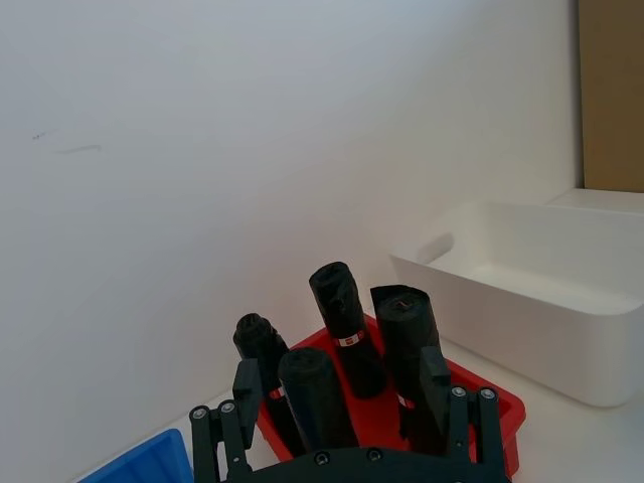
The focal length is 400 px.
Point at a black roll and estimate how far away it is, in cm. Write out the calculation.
Pixel: (334, 287)
Endpoints: (332, 337), (366, 324)
Size in the image = √((366 - 332)² + (337 - 324)²) = 36 px
Physical size ≈ 3.9 cm
Depth = focal length · physical size / size in the image = 400 · 3.9 / 36 = 43.3 cm
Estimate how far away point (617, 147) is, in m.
0.754
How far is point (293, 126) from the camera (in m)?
0.522
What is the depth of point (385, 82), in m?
0.577
